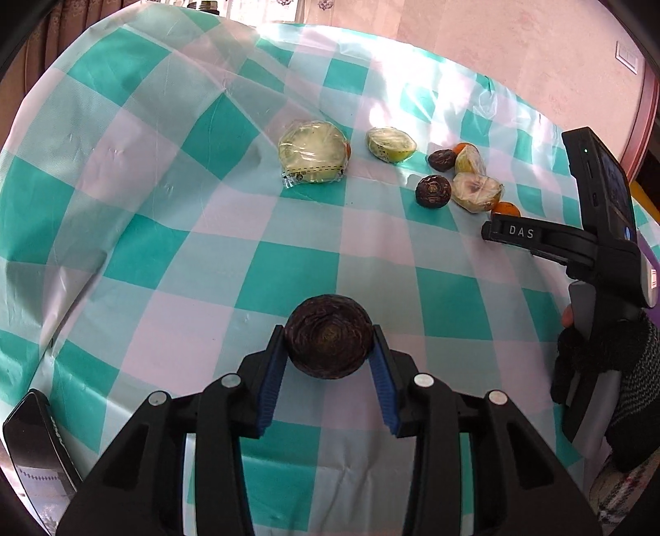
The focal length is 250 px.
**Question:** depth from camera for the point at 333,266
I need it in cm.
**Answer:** About 16.7 cm

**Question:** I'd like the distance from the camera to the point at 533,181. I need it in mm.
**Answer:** About 314 mm

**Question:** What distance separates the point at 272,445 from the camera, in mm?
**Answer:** About 93 mm

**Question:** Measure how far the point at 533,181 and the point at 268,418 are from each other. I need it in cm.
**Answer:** About 49.0 cm

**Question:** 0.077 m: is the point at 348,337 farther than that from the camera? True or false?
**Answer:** True

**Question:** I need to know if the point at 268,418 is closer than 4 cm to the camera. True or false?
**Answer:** False

